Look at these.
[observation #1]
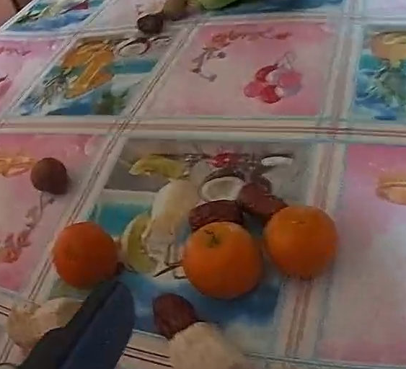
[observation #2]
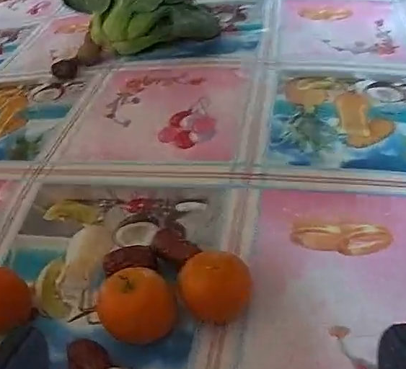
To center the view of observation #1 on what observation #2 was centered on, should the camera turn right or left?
right
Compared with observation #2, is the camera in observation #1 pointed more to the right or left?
left
